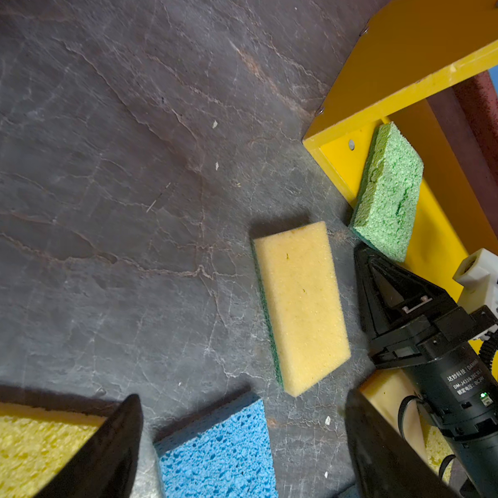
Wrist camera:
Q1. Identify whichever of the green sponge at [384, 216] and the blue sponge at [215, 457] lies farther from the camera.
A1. green sponge

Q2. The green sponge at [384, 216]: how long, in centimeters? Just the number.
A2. 11.5

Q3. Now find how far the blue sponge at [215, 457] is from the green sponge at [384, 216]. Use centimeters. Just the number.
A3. 23.6

